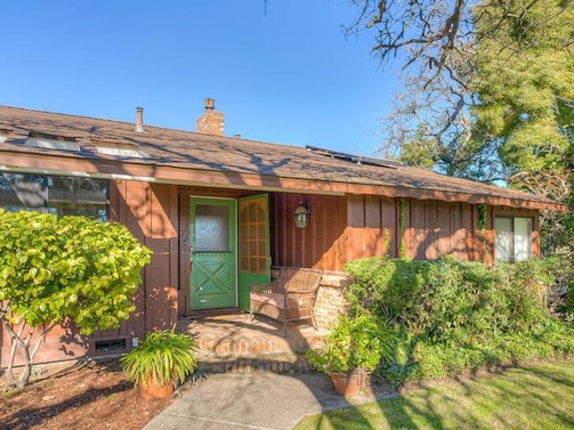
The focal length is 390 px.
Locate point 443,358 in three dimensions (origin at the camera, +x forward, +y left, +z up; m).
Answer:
(5.20, -2.14, -1.97)

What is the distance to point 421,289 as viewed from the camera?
5.47 meters

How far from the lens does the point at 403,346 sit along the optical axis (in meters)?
5.15

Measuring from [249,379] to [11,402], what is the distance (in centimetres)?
240

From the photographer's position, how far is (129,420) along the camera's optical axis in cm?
372

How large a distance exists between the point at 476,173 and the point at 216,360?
53.5 feet

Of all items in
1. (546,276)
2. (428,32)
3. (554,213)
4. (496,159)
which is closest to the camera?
(428,32)

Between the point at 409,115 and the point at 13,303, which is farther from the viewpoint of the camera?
the point at 409,115

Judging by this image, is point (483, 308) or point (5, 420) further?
point (483, 308)

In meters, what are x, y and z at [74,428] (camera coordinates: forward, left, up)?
(3.55, 1.84, -1.86)

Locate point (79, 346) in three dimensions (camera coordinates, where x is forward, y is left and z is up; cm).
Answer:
(529, 268, -170)

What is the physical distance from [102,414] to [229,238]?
15.2 ft

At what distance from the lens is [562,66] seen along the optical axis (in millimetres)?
12583

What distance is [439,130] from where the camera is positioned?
17919 mm

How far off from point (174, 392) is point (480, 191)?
23.2 ft

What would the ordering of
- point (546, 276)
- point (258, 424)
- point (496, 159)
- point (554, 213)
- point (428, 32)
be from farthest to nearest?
1. point (496, 159)
2. point (554, 213)
3. point (546, 276)
4. point (428, 32)
5. point (258, 424)

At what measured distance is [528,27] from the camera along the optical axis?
16.2 feet

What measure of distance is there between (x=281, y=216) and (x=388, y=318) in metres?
3.19

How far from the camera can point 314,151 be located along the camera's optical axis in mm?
9794

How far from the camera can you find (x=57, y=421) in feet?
12.1

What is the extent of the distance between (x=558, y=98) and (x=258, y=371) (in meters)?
14.0

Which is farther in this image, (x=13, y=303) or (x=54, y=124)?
(x=54, y=124)

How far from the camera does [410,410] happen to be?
13.2 feet
